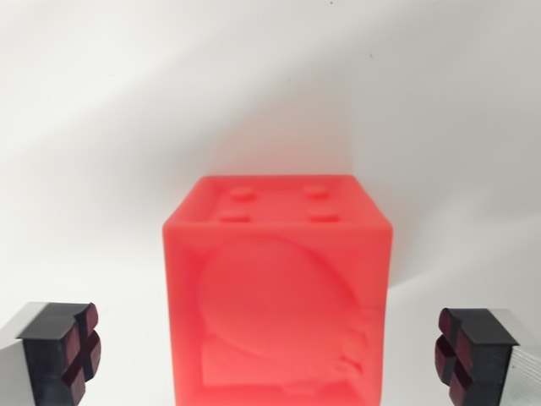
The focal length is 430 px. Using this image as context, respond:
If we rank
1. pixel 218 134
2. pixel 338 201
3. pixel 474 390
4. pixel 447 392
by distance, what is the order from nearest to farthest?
1. pixel 474 390
2. pixel 338 201
3. pixel 218 134
4. pixel 447 392

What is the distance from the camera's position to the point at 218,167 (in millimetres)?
144

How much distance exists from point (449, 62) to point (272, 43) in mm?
55

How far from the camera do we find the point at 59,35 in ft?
0.432

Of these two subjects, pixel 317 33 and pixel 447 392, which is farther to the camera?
pixel 447 392

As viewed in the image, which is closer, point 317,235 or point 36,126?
point 317,235

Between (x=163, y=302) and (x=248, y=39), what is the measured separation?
0.320 ft

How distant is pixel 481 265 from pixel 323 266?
8.1cm

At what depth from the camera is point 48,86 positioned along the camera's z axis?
0.137m

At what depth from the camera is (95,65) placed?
0.441 ft

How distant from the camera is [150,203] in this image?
0.148m

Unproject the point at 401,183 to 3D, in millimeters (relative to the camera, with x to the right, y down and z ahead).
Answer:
(42, -7, 146)

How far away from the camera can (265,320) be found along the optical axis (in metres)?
0.107

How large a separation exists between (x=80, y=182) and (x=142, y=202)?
0.021 meters

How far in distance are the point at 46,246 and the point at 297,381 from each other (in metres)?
0.101

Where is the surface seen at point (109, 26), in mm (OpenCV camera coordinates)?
(-51, -54, 131)

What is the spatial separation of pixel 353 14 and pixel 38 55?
0.098 m

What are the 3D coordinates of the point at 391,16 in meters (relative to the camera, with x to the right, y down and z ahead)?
(0.035, -0.057, 0.130)

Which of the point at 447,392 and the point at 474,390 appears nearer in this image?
the point at 474,390

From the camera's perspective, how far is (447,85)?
0.136 meters

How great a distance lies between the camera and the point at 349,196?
125mm

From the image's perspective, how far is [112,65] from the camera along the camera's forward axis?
0.441 feet

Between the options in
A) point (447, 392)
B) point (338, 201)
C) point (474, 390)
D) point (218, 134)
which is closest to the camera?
point (474, 390)
